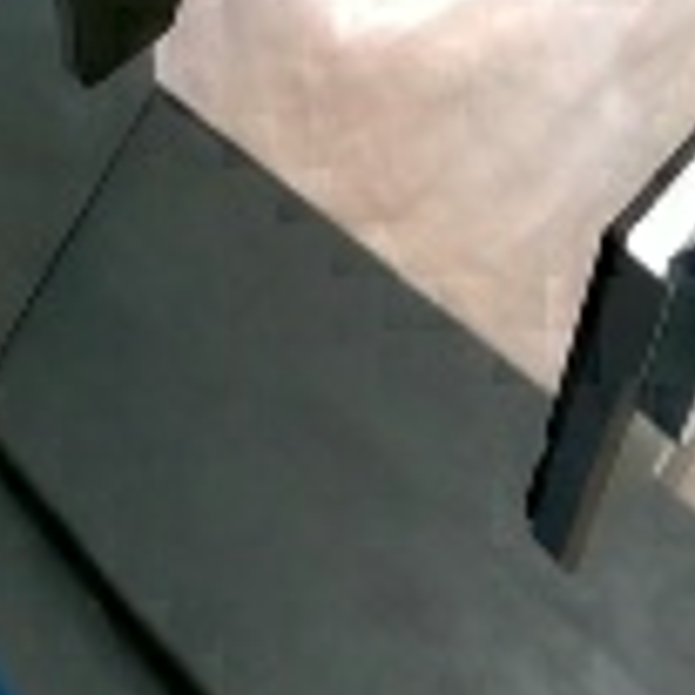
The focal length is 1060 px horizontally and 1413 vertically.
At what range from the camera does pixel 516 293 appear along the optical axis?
1.968 feet

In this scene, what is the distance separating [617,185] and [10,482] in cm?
34.4

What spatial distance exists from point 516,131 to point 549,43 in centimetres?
4.2

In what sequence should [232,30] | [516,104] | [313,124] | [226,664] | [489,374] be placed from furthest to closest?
[232,30]
[313,124]
[516,104]
[489,374]
[226,664]

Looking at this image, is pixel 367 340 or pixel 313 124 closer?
pixel 367 340

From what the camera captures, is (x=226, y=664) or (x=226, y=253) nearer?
(x=226, y=664)

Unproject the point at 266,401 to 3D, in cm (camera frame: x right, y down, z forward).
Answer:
(-3.6, 1.8, 47.0)

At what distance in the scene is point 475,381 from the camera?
48.5 centimetres

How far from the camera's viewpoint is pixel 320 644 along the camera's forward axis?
1.295ft

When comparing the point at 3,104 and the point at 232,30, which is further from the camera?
the point at 232,30

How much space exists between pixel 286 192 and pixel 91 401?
0.491ft

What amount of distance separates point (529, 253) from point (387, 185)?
93 mm

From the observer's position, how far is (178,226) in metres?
0.539

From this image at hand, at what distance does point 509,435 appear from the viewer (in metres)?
0.466

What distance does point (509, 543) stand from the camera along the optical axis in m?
0.430

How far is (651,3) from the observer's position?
1.990ft

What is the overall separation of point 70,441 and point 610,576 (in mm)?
227

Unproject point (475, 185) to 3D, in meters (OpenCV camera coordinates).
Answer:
(0.073, -0.069, 0.623)

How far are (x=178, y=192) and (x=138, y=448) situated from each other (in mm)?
142

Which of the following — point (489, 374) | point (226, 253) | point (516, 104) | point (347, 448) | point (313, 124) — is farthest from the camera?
point (313, 124)

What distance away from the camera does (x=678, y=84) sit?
59.1 cm

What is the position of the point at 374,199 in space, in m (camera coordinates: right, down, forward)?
(0.015, -0.066, 0.644)

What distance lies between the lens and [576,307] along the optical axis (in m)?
0.585
